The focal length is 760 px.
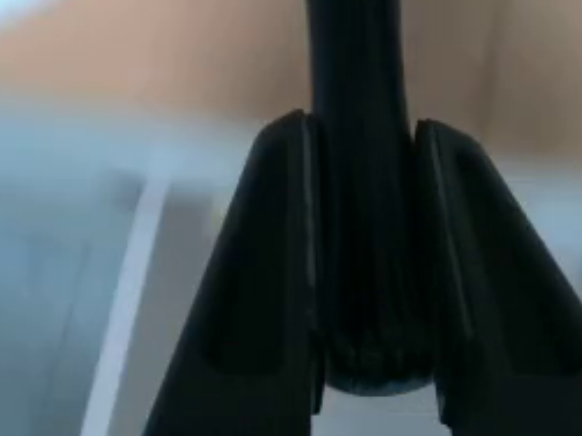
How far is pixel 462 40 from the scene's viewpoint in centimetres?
23.6

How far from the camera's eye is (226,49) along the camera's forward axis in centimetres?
25.0

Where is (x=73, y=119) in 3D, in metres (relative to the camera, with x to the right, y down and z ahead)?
(-0.077, -0.035, 0.268)

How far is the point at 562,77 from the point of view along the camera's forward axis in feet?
0.749

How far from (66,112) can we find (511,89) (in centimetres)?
15.1

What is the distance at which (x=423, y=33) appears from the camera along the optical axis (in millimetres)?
239

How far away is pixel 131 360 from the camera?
1.682ft

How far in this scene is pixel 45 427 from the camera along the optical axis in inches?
41.43

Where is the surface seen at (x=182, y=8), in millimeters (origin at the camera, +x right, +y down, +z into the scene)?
(-37, -72, 256)

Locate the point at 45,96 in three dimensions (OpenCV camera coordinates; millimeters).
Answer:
(-84, -42, 258)

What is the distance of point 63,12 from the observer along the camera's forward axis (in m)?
0.264

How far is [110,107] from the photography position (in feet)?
0.833

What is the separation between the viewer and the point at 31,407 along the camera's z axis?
1.059m
